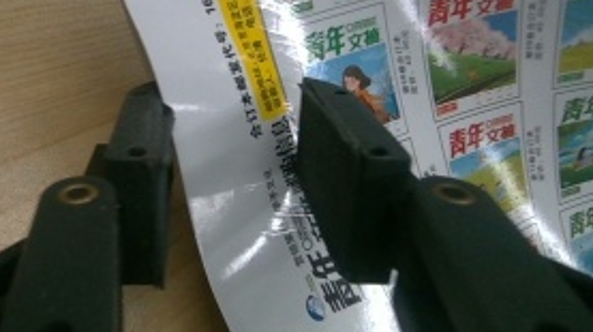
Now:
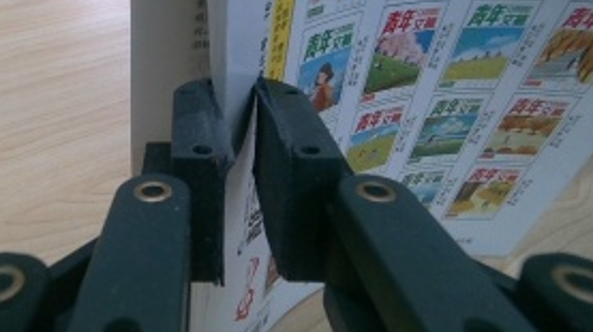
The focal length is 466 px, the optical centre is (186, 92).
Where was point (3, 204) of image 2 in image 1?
out of view
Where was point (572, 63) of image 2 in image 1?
out of view
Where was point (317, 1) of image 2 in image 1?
moved
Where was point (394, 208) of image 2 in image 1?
on the gripper
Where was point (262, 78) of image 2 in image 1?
moved
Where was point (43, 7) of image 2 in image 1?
out of view
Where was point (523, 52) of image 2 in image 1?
out of view
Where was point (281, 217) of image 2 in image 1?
on the gripper
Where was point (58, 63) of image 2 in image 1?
out of view
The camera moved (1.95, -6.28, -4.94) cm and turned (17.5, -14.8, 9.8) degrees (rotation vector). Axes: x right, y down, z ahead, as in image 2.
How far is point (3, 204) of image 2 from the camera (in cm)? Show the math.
In image 1: out of view, so can't triangulate
Depth by eye ≈ 23.1 cm
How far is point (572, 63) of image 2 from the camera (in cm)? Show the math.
In image 1: out of view, so can't triangulate
Depth by eye ≈ 16.3 cm
